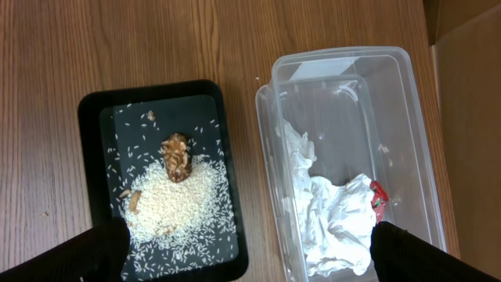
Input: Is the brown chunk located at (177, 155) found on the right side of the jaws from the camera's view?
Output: no
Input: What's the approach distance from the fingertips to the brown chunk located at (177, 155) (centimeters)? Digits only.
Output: 24.0
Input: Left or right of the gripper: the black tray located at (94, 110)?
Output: left
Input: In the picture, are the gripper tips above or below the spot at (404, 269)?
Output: above
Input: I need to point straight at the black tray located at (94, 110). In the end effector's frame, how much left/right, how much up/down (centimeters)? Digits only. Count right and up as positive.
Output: (-21.8, -4.2)
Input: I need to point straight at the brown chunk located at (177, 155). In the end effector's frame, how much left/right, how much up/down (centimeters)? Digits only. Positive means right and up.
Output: (-10.4, -10.1)
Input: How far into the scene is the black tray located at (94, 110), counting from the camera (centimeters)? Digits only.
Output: 34.9
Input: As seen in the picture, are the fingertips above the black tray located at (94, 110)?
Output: no
